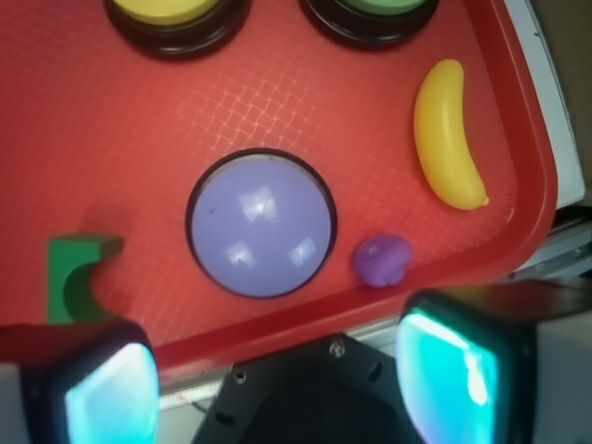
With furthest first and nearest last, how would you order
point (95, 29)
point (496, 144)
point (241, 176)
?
1. point (496, 144)
2. point (95, 29)
3. point (241, 176)

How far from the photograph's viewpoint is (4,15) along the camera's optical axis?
0.582 feet

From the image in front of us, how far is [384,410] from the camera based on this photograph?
18.3 cm

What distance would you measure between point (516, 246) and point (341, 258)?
0.347ft

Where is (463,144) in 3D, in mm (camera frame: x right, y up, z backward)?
(93, 43, -183)

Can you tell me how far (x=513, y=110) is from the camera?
0.658 ft

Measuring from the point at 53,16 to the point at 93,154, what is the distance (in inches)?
3.60

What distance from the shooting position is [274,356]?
0.619 feet

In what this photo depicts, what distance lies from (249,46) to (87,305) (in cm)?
18.1

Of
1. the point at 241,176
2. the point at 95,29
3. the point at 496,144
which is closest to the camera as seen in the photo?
the point at 241,176

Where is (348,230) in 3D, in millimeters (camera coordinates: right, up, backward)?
(32, -5, -204)

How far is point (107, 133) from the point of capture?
0.619 feet

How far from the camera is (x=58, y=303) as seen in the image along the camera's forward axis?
0.537ft

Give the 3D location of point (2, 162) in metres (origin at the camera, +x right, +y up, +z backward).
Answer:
(-0.182, 0.037, -0.184)

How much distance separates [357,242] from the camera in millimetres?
205

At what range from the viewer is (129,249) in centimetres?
19.4

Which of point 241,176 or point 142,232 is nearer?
point 241,176

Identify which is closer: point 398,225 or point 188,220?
point 188,220

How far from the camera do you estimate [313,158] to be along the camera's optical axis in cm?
19.9

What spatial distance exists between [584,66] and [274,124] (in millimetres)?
205

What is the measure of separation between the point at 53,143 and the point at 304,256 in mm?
166

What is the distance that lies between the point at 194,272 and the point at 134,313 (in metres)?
0.046
